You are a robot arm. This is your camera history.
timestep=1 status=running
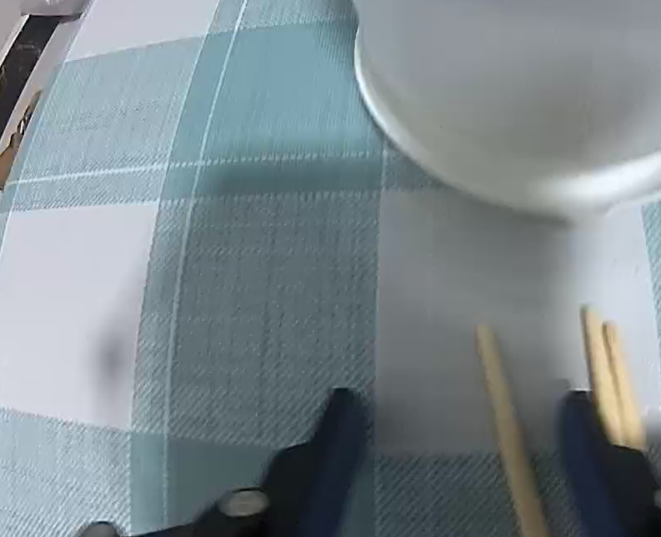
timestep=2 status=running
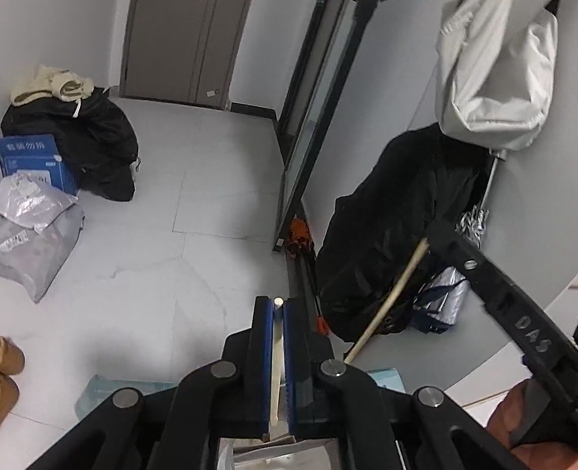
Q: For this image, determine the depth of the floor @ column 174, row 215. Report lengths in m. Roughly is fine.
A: 1.22 m.
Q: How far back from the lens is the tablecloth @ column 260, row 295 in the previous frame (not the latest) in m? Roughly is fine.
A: 0.14 m.
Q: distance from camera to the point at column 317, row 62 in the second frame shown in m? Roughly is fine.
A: 1.61 m.
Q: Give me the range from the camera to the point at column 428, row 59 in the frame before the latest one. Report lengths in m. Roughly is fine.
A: 0.09 m.
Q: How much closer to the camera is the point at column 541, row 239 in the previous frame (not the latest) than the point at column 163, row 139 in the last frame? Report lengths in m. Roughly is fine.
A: 1.52 m.
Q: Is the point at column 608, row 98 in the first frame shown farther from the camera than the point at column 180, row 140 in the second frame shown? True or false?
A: False.
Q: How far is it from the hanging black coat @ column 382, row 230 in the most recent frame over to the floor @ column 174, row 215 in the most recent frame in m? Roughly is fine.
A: 0.96 m.
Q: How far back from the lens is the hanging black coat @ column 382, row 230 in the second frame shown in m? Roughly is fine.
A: 0.48 m.
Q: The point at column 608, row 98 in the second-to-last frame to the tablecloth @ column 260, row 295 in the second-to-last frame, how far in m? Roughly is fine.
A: 0.10 m.
